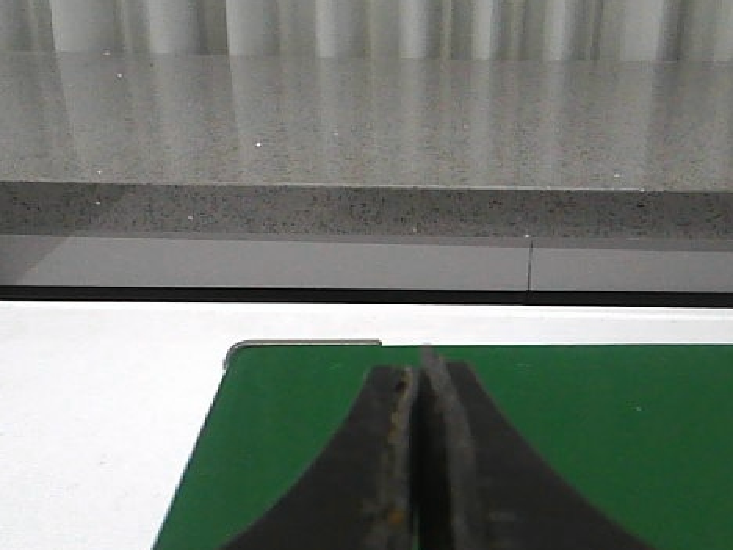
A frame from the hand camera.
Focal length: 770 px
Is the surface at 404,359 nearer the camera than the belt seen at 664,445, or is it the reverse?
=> The belt seen at 664,445.
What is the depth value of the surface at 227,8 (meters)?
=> 0.998 meters.
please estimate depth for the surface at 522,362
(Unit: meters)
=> 0.385 meters.
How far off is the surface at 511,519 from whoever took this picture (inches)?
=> 2.9 inches.
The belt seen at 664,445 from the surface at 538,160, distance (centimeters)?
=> 32.2 centimeters.
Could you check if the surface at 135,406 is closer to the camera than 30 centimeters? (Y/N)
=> N.
